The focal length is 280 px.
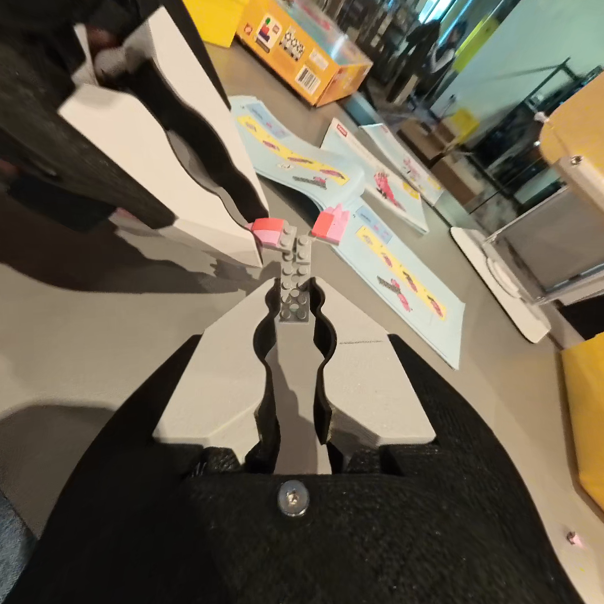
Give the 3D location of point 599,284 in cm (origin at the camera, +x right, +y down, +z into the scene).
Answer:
(340.3, -19.7, 326.1)

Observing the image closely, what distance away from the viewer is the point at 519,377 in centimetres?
34.9

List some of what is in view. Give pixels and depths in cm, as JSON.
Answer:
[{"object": "long grey plate", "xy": [294, 286], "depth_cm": 14.7}, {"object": "orange box", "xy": [305, 47], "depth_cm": 39.3}]

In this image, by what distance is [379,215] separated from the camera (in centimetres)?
37.1

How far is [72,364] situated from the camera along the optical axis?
121 millimetres

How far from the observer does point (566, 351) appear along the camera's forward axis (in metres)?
0.469

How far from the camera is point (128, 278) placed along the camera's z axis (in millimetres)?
153

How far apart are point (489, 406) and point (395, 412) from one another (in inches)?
10.97

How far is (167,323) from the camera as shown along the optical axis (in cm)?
15.3

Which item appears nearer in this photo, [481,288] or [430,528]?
[430,528]

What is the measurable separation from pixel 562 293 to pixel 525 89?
6.834m

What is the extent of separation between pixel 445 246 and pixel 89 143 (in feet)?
1.523

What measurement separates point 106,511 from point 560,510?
374 millimetres

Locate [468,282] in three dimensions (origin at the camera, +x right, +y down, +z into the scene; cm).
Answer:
(24.5, -2.9, 41.8)

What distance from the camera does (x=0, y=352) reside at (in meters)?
0.110

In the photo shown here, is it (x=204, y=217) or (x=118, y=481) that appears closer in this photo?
(x=118, y=481)

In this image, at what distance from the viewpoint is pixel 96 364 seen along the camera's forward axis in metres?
0.126

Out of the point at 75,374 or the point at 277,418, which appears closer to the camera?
the point at 75,374
